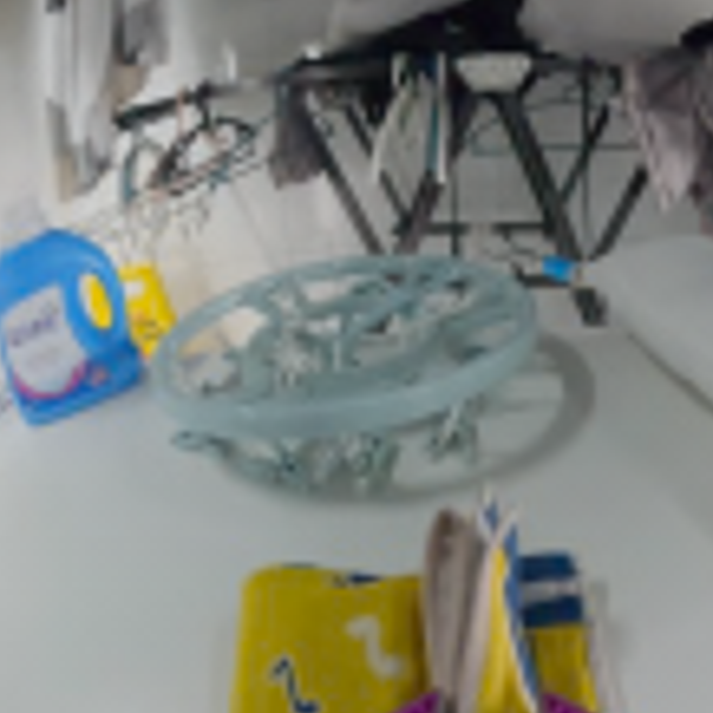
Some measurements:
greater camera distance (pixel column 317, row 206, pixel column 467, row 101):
pixel column 317, row 206
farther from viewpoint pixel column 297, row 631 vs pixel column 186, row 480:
pixel column 186, row 480
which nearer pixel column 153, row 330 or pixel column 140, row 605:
pixel column 140, row 605
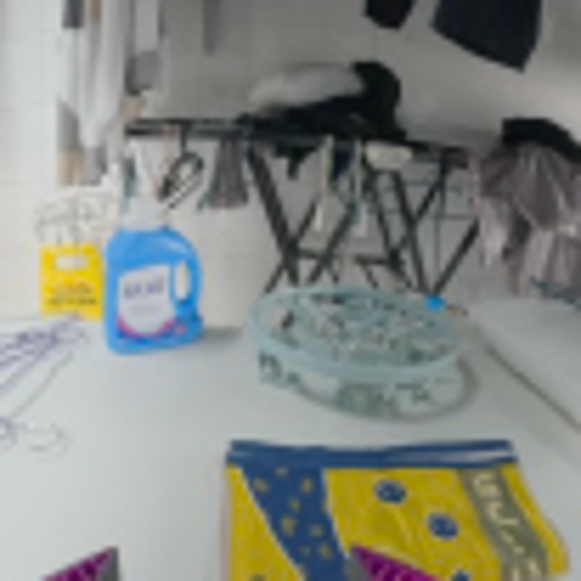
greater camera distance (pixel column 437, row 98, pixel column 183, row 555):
pixel column 437, row 98
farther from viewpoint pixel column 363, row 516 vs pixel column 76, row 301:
pixel column 76, row 301
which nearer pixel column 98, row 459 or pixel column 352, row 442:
pixel column 98, row 459
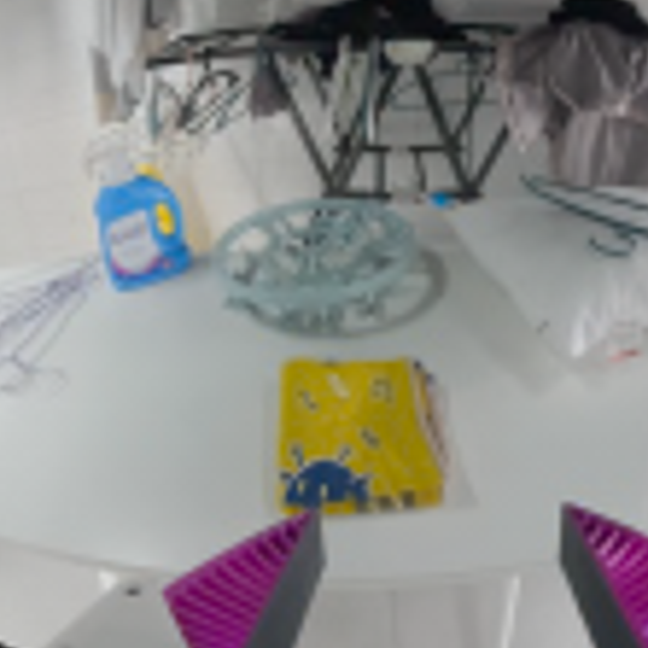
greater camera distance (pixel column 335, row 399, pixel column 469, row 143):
pixel column 469, row 143
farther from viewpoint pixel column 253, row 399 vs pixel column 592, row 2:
pixel column 592, row 2
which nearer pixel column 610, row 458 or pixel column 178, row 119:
pixel column 610, row 458
